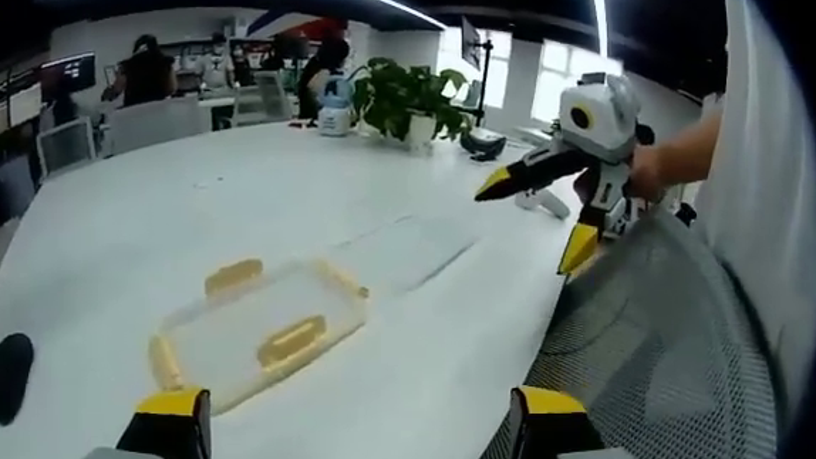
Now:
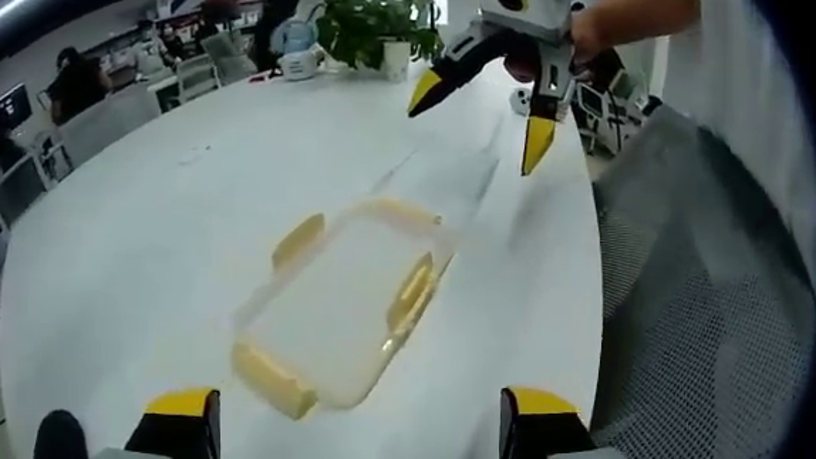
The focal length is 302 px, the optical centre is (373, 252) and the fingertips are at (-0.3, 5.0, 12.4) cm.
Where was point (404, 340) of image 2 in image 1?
[281, 379]
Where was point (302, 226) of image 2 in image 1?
[235, 266]
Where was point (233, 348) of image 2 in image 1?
[152, 340]
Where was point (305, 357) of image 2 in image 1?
[198, 365]
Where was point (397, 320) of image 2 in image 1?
[268, 360]
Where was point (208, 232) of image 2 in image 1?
[183, 250]
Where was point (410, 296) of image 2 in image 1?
[285, 344]
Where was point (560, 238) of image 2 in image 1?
[491, 332]
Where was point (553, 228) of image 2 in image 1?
[490, 322]
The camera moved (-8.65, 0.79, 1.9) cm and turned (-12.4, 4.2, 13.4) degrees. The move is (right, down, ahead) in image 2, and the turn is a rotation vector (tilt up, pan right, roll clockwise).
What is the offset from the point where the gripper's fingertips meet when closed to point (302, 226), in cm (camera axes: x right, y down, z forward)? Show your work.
Same point in image 1: (235, 266)
Lens distortion: too large to triangulate
Estimated depth ≈ 22.3 cm
Right of the camera ≈ -5.4 cm
Down from the camera ≈ -1.9 cm
From the fingertips = (right, down, depth) - fingertips = (-5.4, -1.9, 22.3) - (-0.3, 5.0, 12.4) = (-5.1, -6.9, 9.9) cm
Between the fingers? no
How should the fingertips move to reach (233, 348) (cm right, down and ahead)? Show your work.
Same point in image 1: (152, 340)
Lens distortion: too large to triangulate
Estimated depth ≈ 17.8 cm
Right of the camera ≈ -9.2 cm
Down from the camera ≈ 6.4 cm
From the fingertips = (right, down, depth) - fingertips = (-9.2, 6.4, 17.8) - (-0.3, 5.0, 12.4) = (-8.9, 1.4, 5.4) cm
Between the fingers? no
